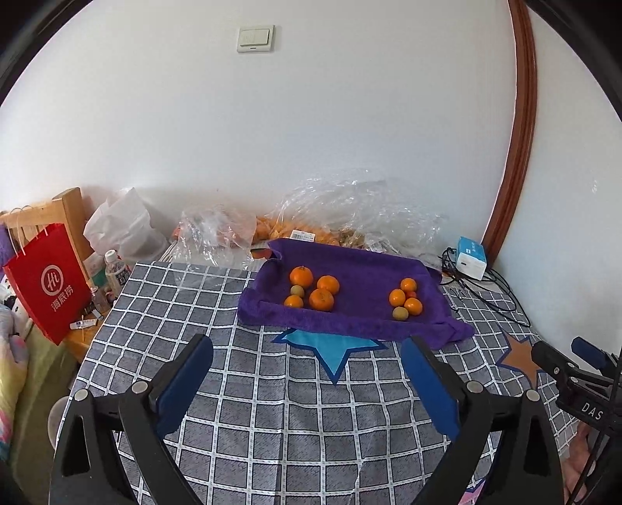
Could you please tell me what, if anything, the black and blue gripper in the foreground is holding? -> The gripper's jaws are open and not holding anything.
I'd like the distance from the camera to the checked tablecloth near (271, 407). (Unit: centimeters) -> 25.2 cm.
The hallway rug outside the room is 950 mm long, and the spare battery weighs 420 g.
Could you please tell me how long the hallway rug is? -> 950 mm
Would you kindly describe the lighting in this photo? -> Bright and fairly even
What's the depth of the spot at pixel (339, 237) in this frame, in centimeters? -> 57.6 cm.
The spot at pixel (423, 286) vs the purple towel near (350, 318): is the first one farther from the camera? Write 1 for yes and 0 for no. -> 1
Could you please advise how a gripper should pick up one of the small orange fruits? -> Gently, without squeezing hard
Please verify whether the lens is less than 100 cm from the spot at pixel (419, 242). Write 1 for yes and 0 for no. -> 1
